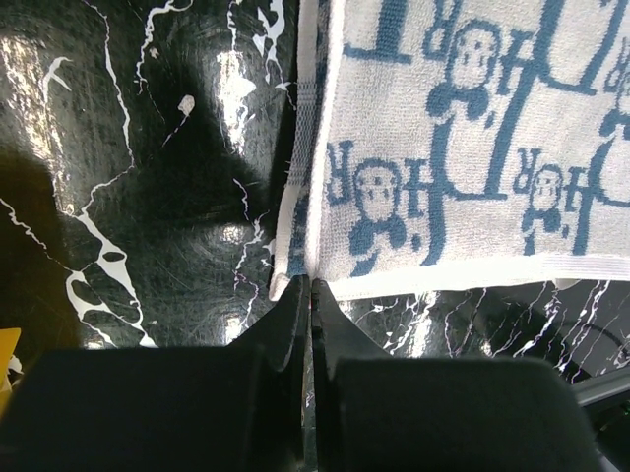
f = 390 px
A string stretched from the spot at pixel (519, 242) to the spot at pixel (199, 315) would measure 0.166 m.
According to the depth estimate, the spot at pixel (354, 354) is 0.077 m from the camera.
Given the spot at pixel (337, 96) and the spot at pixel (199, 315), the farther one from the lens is the spot at pixel (199, 315).
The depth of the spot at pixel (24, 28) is 0.108 m.
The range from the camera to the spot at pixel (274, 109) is 0.145 m.
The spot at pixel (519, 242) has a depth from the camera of 0.200 m.
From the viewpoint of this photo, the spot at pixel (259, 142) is 0.149 m away.
